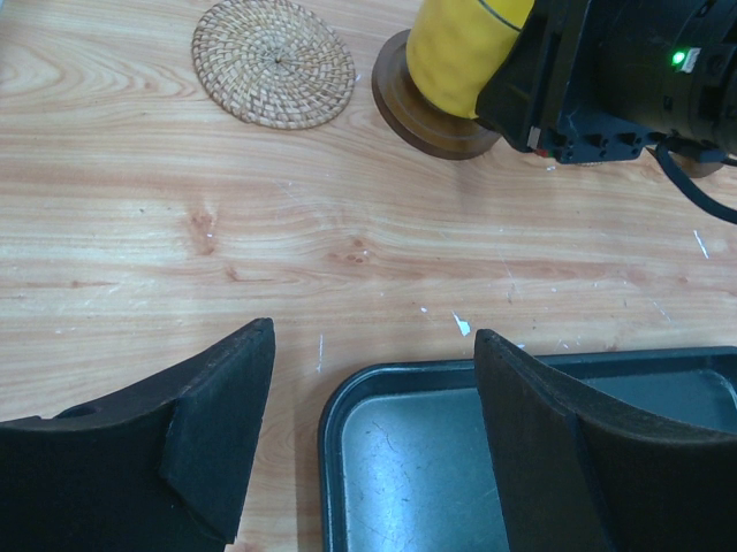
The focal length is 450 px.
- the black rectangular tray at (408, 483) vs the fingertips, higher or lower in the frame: lower
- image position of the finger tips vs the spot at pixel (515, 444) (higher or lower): higher
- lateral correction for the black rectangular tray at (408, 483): right by 0.019 meters
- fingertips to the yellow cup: 0.189 meters
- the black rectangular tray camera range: 0.246 meters
